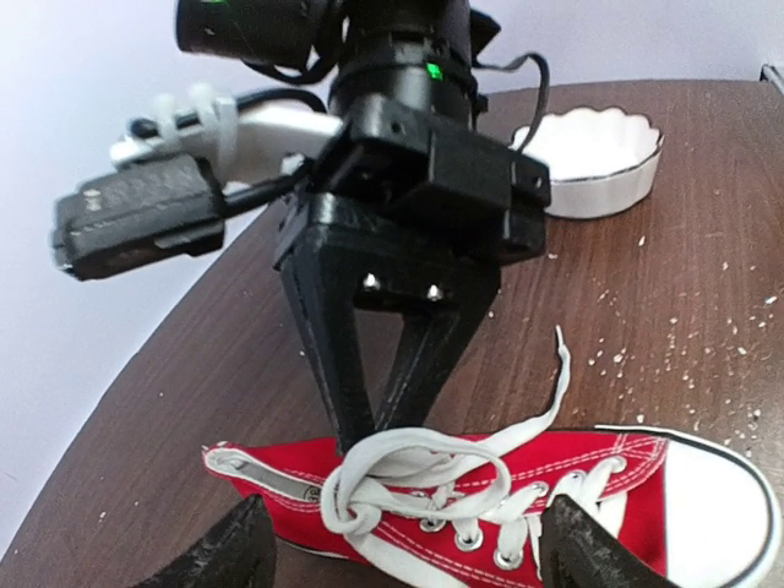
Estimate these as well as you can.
### The white scalloped bowl at 600,153: which way does the shoe at 431,507 have to move to get there, right or left?
right

### Compared to the shoe at 431,507, which way vertically is the white scalloped bowl at 600,153 in the image, down or up?
up

### If the camera-carrying gripper advances 1.4 centimetres, do the fingertips travel past the point even with the shoe at 431,507? Write 1 for yes and 0 for no.
0

### Would the fingertips go beyond being level with the white scalloped bowl at 600,153 if the gripper moved 20 centimetres the way it points? Write 1 for yes and 0 for no.
0

